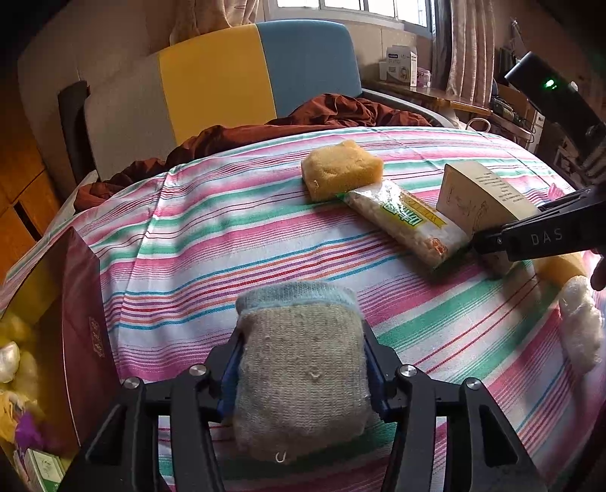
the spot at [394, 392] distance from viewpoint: 68 mm.
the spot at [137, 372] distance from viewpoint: 109 mm.
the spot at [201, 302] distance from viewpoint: 143 mm.
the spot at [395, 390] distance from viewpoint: 69 mm.
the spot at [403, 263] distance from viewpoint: 152 mm.
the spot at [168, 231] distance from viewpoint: 209 mm.
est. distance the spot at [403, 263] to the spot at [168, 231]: 217 mm.
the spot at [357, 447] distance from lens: 80 mm.
